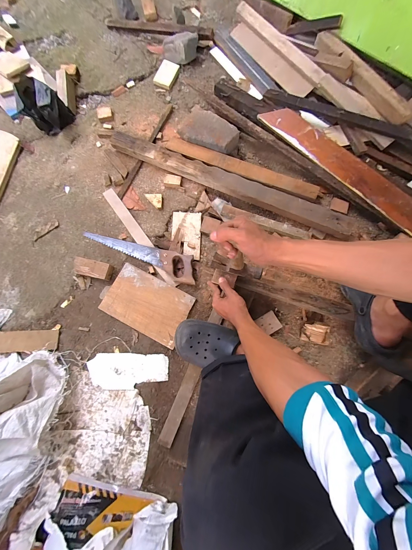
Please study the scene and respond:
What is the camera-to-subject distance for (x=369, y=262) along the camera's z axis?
298 millimetres

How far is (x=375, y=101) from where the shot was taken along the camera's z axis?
82.9 centimetres

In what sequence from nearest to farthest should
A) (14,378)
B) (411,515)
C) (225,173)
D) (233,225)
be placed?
1. (411,515)
2. (233,225)
3. (14,378)
4. (225,173)

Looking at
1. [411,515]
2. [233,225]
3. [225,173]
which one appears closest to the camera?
[411,515]

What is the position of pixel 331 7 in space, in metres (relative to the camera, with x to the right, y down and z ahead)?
(0.482, -1.025, 0.842)

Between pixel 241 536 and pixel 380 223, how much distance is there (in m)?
0.90

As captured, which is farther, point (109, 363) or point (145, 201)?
point (145, 201)

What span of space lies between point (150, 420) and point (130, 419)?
5.7 centimetres

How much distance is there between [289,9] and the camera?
912 millimetres

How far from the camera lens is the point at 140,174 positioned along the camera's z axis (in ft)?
2.70

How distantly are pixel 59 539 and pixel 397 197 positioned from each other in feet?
4.43

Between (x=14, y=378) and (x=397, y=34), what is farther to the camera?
(x=397, y=34)

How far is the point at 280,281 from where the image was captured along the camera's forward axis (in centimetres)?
61.9

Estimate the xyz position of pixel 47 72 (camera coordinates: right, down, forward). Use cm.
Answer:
(-68.3, -86.9, 94.4)

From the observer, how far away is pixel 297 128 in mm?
767

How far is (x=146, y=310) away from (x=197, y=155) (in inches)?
22.55

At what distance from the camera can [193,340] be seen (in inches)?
22.20

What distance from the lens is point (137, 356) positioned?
671 mm

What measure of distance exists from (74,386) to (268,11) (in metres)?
1.62

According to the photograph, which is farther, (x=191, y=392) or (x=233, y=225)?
(x=191, y=392)

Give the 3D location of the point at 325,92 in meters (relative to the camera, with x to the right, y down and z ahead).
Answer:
(0.459, -0.702, 0.845)

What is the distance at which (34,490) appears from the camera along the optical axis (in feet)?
1.91

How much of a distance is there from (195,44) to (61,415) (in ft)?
4.65
